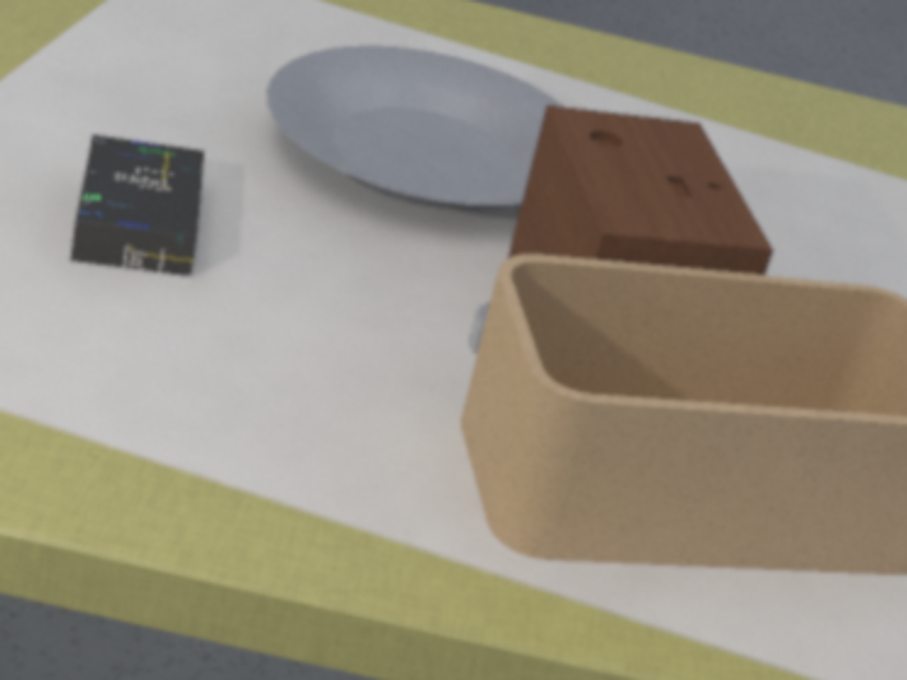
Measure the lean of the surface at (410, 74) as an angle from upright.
61°.

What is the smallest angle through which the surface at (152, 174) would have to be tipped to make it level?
0°.

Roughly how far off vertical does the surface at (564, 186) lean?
0°.

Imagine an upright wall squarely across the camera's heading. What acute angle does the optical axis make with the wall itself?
58°.

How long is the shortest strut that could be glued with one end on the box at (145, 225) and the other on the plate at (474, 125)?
4.3 centimeters.

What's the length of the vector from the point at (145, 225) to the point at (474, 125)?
23.1 centimeters.

